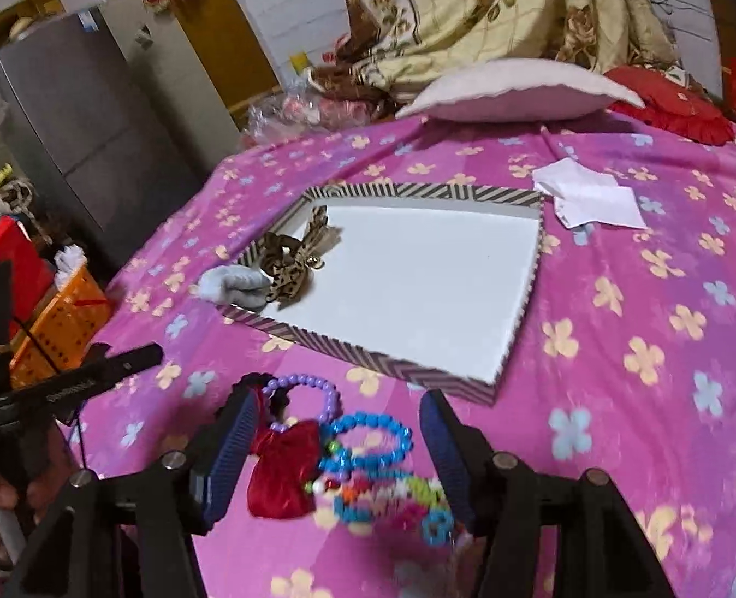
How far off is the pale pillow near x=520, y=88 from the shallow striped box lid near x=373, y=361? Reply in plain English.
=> Straight-line distance, the shallow striped box lid near x=373, y=361 to the pale pillow near x=520, y=88: 46.5 cm.
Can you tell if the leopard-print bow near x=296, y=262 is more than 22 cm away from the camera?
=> Yes.
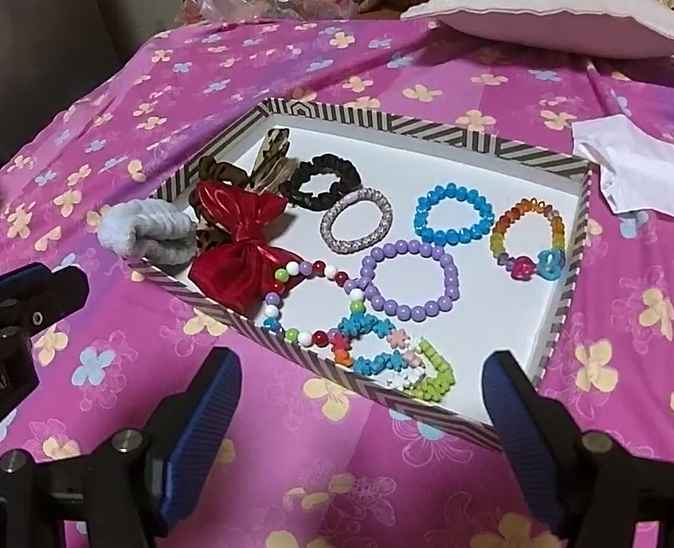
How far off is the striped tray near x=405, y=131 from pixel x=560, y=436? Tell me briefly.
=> Straight-line distance, pixel x=560, y=436 to the striped tray near x=405, y=131: 32.7 cm.
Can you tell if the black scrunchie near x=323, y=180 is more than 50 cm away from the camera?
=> No.
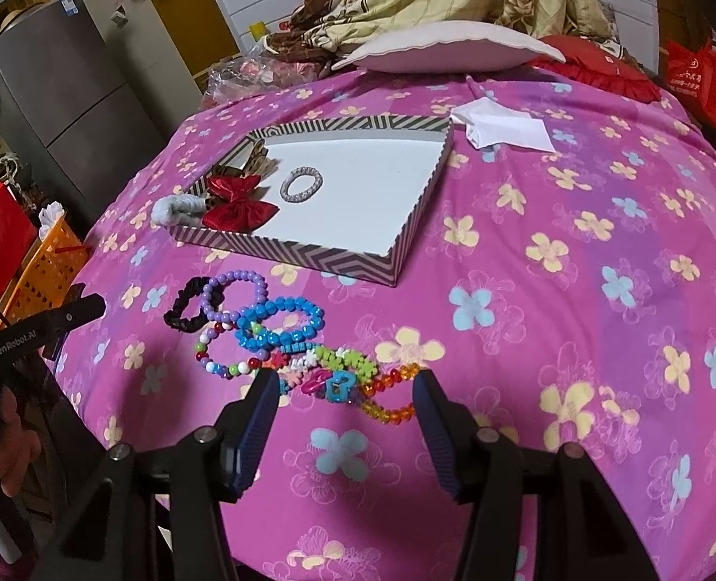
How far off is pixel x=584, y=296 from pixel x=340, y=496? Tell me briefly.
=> Straight-line distance, pixel x=340, y=496 to pixel x=584, y=296: 22.3 cm.
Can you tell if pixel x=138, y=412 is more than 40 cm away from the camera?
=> No.
